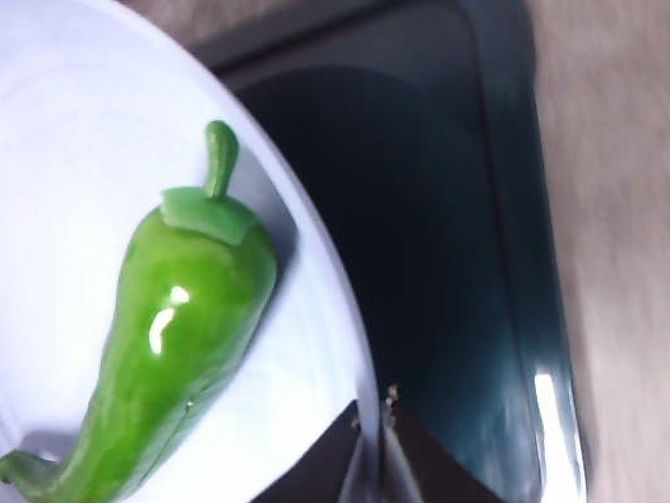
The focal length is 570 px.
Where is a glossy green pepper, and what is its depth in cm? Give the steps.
Location: (174, 337)
Endpoints: (115, 306), (231, 375)
Apparent span = √((231 − 115)² + (375 − 306)²) = 135 px
True span ≈ 3.4 cm
Depth = focal length × true span / apparent span = 570 × 3.4 / 135 = 14.4 cm
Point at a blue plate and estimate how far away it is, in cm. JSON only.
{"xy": [45, 192], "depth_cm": 17.1}
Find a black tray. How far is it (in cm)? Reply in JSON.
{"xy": [466, 230], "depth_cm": 15.8}
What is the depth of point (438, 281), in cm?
16.5
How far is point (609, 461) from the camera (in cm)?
15.7
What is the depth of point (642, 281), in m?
0.14
